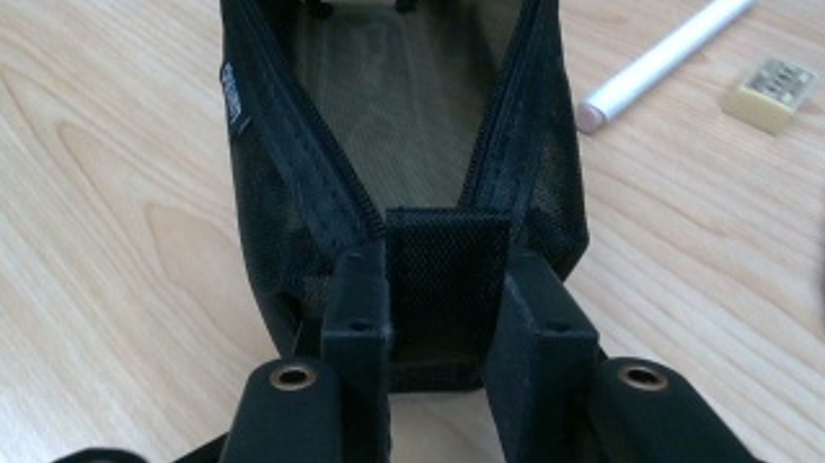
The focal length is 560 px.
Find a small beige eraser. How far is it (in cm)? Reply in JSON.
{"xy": [769, 94], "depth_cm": 21.6}
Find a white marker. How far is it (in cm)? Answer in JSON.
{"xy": [660, 60], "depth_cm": 23.0}
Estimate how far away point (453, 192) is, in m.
0.195
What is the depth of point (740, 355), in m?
0.163
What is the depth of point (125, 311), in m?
0.165
